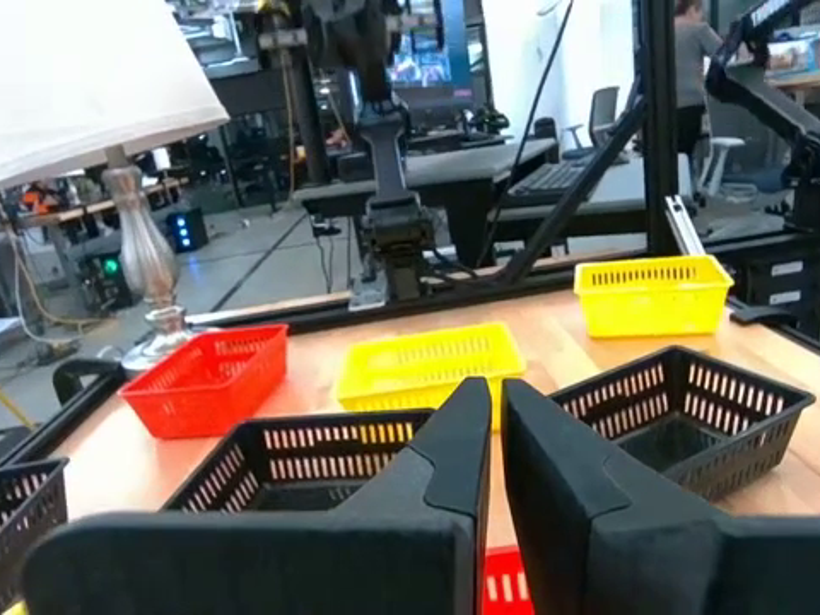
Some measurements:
Quick check: width of the yellow basket at pixel (646, 296)?
14.1 centimeters.
Depth estimate for the black basket at pixel (696, 415), please.
41.3 centimeters.
Depth-wise, the yellow basket at pixel (646, 296) or the red basket at pixel (202, 392): which comes first?
The red basket.
